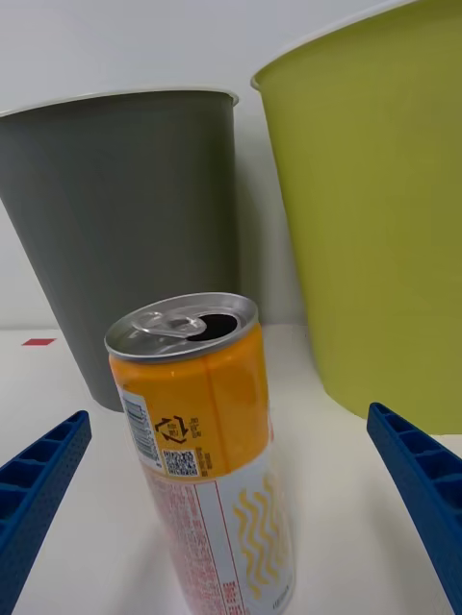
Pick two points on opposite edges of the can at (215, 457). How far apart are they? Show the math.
True span ≈ 4.8 cm
Edge pixels: (143, 469), (275, 448)
Span in the image = sqrt((275 - 143)^2 + (469 - 448)^2) = 134 px
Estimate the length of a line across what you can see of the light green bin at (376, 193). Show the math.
True span ≈ 23.0 cm
Edge pixels: (357, 22), (357, 414)
Span in the image = 414 - 22 = 392 px
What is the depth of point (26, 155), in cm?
22.1
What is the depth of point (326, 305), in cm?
24.8
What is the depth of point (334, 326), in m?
0.25
